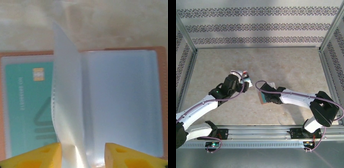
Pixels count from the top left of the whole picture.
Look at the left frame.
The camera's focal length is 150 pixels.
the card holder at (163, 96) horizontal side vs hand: right
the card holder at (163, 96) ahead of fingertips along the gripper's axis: 54 millimeters
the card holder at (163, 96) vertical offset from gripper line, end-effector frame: up 10 millimeters
